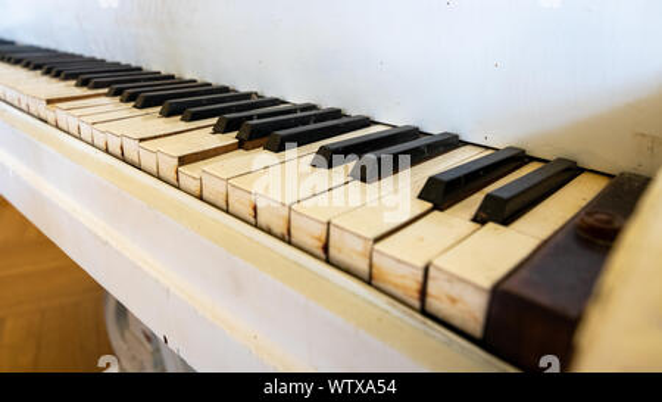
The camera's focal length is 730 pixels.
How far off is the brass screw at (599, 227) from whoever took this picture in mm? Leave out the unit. 262
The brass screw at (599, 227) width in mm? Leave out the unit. 16
